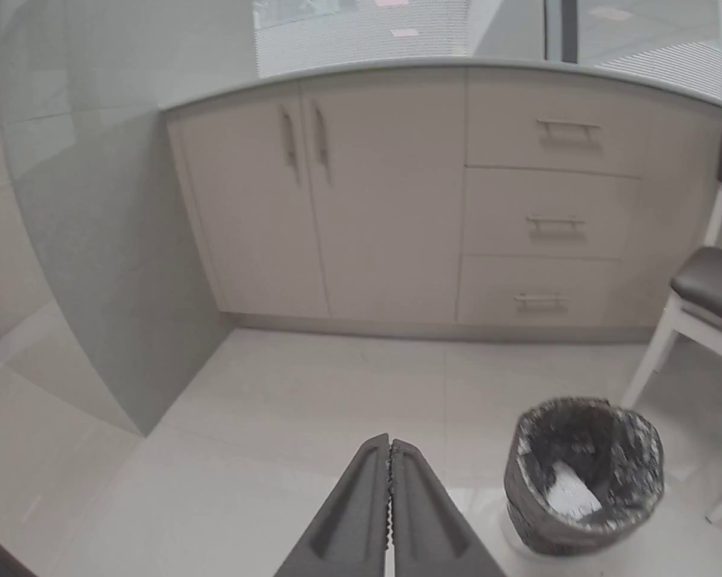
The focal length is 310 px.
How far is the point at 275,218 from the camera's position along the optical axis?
2.675ft

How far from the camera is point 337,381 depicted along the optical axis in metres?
0.876

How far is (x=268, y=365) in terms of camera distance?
0.958m

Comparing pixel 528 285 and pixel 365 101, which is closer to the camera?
pixel 365 101

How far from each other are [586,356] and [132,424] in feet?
4.346

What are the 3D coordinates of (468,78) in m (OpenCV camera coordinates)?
(0.220, -0.442, 0.545)

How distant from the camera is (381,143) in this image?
0.661 meters

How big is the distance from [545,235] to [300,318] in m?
0.803

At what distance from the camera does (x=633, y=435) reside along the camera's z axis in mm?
343

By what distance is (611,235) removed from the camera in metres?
0.631

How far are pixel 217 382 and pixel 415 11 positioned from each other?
1442mm

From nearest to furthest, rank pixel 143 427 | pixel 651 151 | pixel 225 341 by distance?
pixel 651 151
pixel 143 427
pixel 225 341

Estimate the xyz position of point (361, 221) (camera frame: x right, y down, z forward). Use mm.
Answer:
(-1, -168, 770)

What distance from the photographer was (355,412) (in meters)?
0.772

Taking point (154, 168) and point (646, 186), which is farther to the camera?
point (154, 168)

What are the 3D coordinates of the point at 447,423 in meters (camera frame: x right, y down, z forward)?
(0.208, 0.334, 0.705)

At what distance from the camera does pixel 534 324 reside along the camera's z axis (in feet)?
2.662

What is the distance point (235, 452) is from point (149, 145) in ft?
2.669

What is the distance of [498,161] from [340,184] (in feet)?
1.234

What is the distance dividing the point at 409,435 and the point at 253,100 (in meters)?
0.893

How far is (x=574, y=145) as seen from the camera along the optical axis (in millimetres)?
555

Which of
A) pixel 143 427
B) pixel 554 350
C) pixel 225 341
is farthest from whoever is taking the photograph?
pixel 225 341
